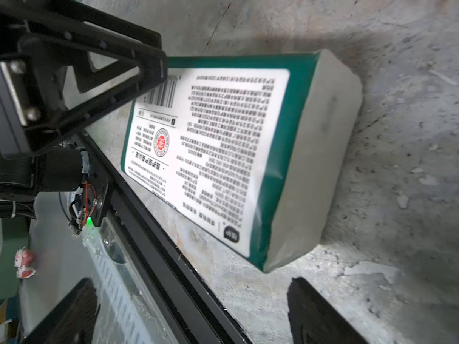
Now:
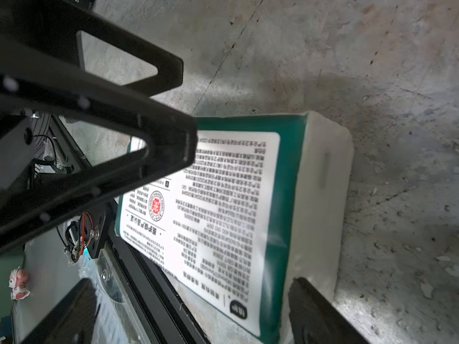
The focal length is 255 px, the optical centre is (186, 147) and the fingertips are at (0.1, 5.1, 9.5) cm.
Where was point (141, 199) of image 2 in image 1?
[146, 137]
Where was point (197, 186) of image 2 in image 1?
[202, 123]
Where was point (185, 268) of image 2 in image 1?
[185, 199]
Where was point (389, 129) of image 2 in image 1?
[371, 61]
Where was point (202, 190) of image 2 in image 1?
[207, 126]
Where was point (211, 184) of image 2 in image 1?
[216, 121]
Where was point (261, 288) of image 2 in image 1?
[254, 215]
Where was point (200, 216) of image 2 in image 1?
[203, 151]
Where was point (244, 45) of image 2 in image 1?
[239, 3]
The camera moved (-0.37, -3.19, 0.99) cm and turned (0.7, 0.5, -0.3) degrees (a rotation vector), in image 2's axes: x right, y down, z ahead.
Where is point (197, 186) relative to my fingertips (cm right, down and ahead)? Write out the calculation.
In image 1: (202, 123)
Lens distortion: small, but non-square pixels can throw off triangulation
Depth ~ 14.2 cm
Right of the camera ~ 0.6 cm
Down from the camera ~ 2.0 cm
From the fingertips = (right, down, depth) - fingertips = (0.6, 2.0, 14.2) - (0.1, 5.1, 9.5) = (0.5, -3.1, 4.7) cm
Between the fingers? no
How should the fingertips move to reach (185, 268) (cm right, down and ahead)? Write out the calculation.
In image 1: (185, 199)
Lens distortion: small
Without the rotation = (185, 199) rotated by (-0.7, -0.5, 0.3) degrees = (182, 202)
Parallax in y = 202 - 268 = -66 px
Pixels from centre = 202 - 147 = 55 px
Depth = (focal length * move down - pixels from centre * move ahead) / parallax = (255 * (-3.19) - 55 * 0.99) / (-66) = (-813.45 - 54.45) / (-66) = -867.9 / (-66) = 13.2 cm
Right of the camera ~ 0.0 cm
Down from the camera ~ 5.8 cm
From the fingertips = (right, down, depth) - fingertips = (0.0, 5.8, 13.2) - (0.1, 5.1, 9.5) = (-0.1, 0.7, 3.7) cm
Between the fingers? no
